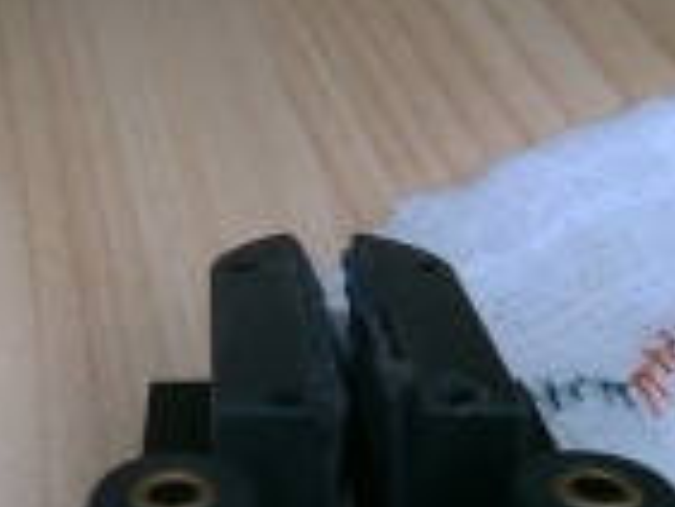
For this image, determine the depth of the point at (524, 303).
approximately 129 mm

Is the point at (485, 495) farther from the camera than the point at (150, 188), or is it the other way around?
the point at (150, 188)

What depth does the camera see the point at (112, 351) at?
approximately 118 mm

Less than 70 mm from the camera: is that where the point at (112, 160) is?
no

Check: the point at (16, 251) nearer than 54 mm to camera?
no

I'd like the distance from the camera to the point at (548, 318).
approximately 128 mm

